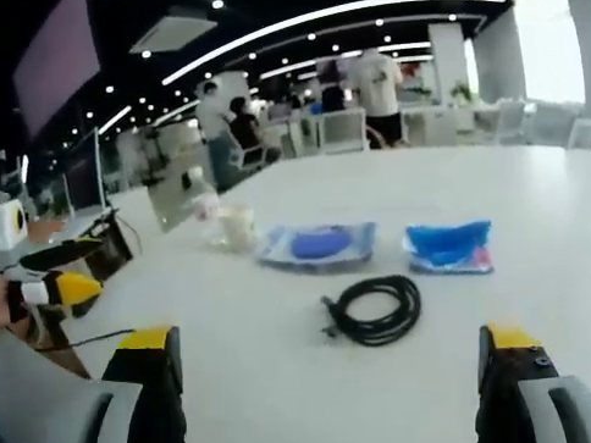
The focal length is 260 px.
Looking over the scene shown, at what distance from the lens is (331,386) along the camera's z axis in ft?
0.703

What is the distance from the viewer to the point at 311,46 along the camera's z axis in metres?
4.885

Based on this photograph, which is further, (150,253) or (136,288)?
(150,253)

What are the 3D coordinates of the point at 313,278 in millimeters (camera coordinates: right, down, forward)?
(25, 86, 381)

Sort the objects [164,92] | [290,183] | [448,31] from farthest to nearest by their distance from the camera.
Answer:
[164,92], [448,31], [290,183]

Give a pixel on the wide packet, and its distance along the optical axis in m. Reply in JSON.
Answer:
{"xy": [318, 243], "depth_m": 0.440}

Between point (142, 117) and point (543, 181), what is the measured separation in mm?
6146

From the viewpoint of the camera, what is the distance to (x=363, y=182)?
2.349 ft

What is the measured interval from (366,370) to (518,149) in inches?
40.81

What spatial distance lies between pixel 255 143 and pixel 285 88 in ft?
3.486

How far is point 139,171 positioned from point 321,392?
5.735 metres

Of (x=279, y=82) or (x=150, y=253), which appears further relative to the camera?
(x=279, y=82)

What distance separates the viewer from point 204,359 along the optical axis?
27.9 centimetres

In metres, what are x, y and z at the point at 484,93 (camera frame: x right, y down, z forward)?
(3.827, -2.702, 3.833)

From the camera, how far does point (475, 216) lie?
40.7 cm

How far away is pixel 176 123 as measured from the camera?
192.05 inches

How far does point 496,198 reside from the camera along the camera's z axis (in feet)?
1.456

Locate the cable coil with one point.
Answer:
(375,309)

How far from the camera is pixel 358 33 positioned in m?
4.542
